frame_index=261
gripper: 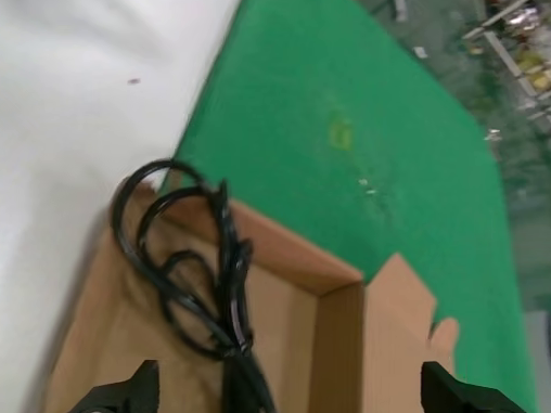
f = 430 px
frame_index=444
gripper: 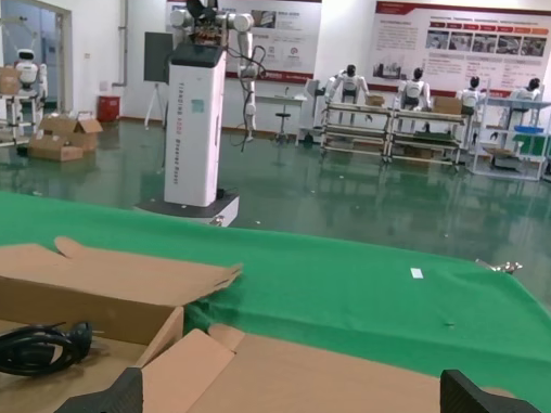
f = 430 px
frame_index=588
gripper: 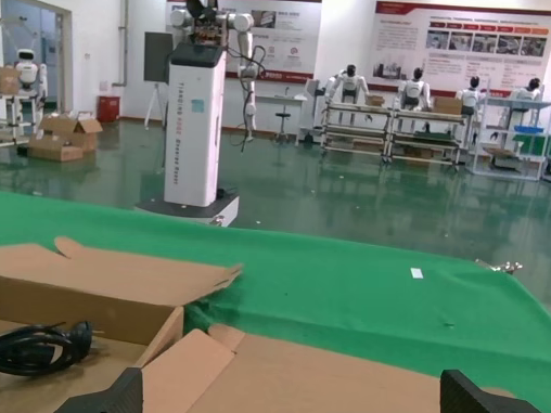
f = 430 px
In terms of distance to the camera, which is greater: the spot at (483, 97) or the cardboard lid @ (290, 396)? spot at (483, 97)
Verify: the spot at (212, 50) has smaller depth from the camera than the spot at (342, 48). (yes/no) Yes.
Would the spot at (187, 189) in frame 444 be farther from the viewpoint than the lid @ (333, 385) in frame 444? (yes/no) Yes.
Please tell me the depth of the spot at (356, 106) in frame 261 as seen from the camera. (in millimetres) 564
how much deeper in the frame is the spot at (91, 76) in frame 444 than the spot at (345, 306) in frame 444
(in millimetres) 5824
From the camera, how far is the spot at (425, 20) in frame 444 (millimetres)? 6078
